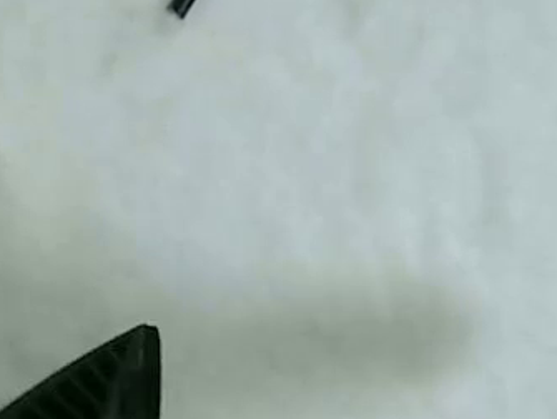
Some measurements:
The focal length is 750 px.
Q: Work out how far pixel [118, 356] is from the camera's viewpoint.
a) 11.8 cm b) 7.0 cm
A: a)
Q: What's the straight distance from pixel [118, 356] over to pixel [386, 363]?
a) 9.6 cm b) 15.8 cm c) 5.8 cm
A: c)
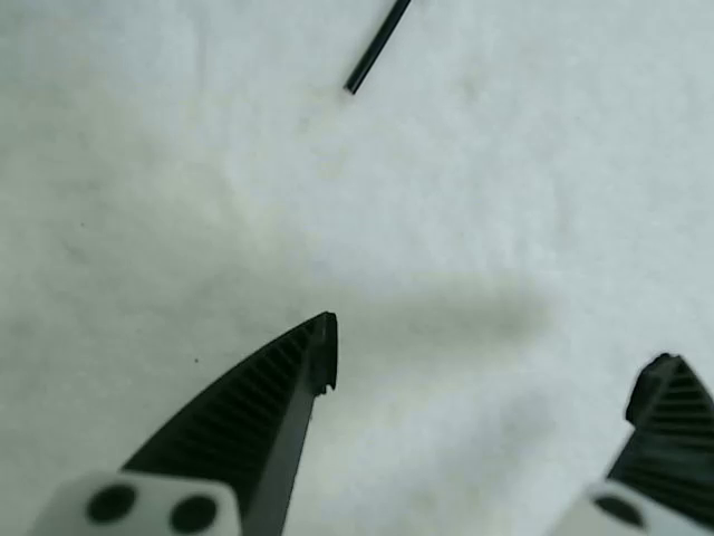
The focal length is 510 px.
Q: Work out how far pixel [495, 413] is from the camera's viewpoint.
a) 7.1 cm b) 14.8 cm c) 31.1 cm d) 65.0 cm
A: b)
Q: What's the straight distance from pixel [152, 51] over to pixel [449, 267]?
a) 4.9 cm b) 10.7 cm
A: b)
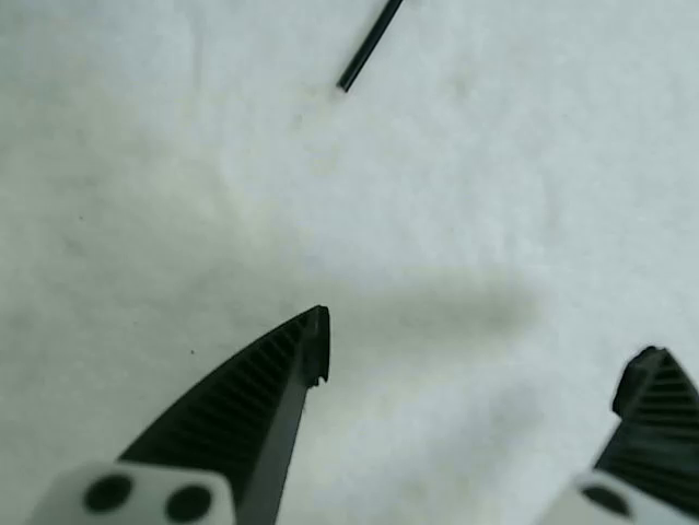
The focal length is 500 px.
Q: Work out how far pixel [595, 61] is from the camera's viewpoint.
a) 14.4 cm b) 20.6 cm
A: a)
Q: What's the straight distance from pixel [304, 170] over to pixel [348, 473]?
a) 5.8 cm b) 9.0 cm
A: b)
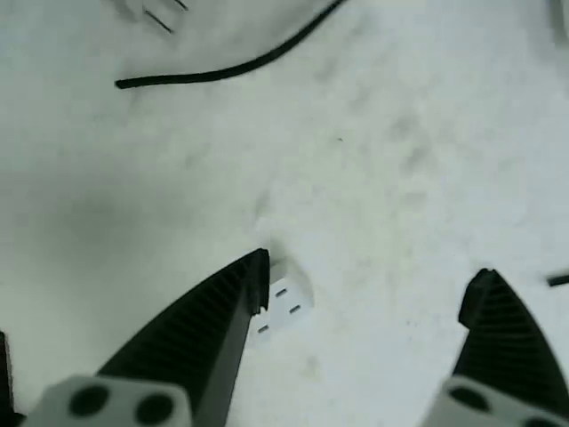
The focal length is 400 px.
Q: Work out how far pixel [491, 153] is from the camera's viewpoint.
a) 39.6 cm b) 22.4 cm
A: b)
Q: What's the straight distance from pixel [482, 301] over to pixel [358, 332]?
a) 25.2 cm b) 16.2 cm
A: b)
